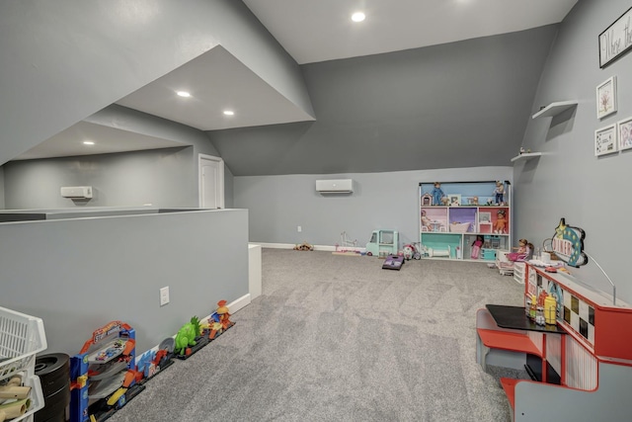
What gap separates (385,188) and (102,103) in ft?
15.6

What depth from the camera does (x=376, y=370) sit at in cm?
188

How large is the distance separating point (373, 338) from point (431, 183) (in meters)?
3.74

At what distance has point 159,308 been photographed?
2.01 m

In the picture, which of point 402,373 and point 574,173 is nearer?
point 402,373

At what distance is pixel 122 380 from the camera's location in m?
1.61

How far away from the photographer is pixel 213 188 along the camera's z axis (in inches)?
233

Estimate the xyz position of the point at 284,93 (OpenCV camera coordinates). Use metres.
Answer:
(-0.35, -1.34, 3.36)

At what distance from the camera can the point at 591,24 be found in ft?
7.90

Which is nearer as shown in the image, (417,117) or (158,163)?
(417,117)

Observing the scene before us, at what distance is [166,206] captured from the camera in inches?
219

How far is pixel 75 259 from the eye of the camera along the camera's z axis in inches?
59.4

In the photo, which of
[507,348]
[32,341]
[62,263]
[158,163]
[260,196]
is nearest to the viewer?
[32,341]

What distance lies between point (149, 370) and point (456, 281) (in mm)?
3452

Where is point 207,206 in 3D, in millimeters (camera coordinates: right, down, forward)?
(-2100, -96, 5750)

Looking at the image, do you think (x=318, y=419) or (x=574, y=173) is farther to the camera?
(x=574, y=173)

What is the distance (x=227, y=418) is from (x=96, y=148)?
18.3 ft

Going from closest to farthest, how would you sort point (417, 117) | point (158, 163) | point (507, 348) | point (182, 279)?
point (507, 348) → point (182, 279) → point (417, 117) → point (158, 163)

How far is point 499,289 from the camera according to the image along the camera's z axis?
136 inches

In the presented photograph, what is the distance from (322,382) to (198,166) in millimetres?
4597

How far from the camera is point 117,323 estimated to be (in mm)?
1626

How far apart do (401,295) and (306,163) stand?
10.9 feet

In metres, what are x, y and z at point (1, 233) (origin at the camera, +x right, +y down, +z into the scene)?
(-1.31, 0.09, 1.24)
